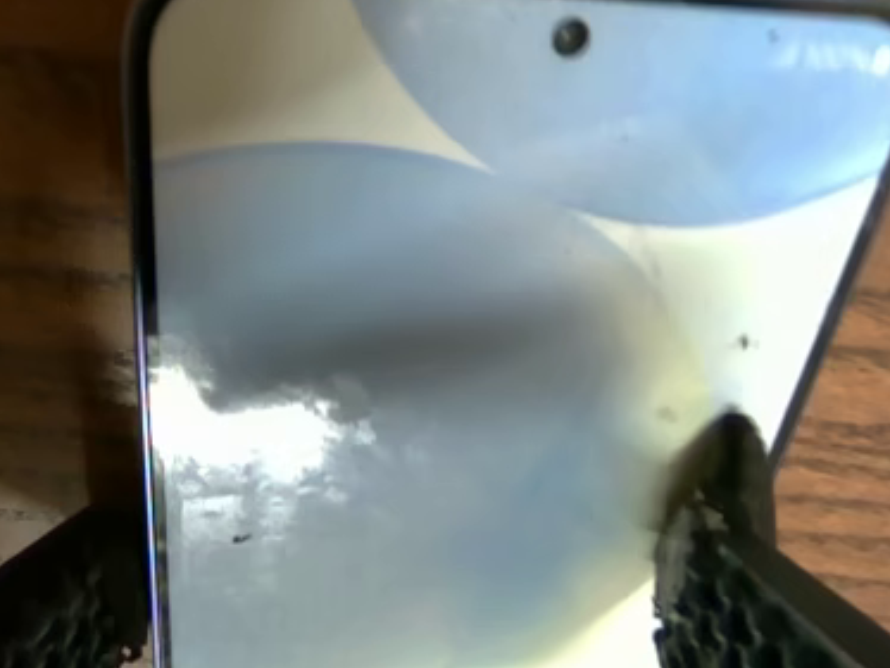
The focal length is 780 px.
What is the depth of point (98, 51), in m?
0.072
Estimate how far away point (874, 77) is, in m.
0.081
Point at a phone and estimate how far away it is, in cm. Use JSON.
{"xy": [512, 179], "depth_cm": 7.9}
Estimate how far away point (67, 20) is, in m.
0.070
